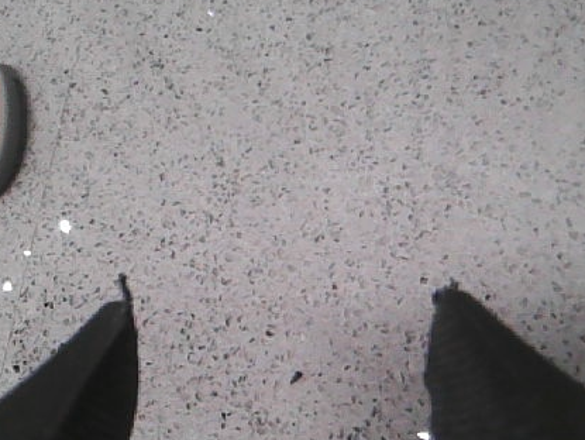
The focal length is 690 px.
[request] For this image, determine the depth of pixel (x=333, y=55). I need it in mm.
[reply] 278 mm
[request] Between pixel (x=40, y=398) and pixel (x=343, y=188), how much farther out is the latter in mm?
[reply] 170 mm
[request] Along the viewing direction, how far away is pixel (x=30, y=357) in mm?
[reply] 262 mm
[request] What distance is pixel (x=231, y=33) from the camera at in mm?
[reply] 296 mm
[request] Estimate depth: pixel (x=279, y=286). I need it in mm.
[reply] 247 mm
[request] distance from camera to pixel (x=444, y=164) in mm?
[reply] 249 mm
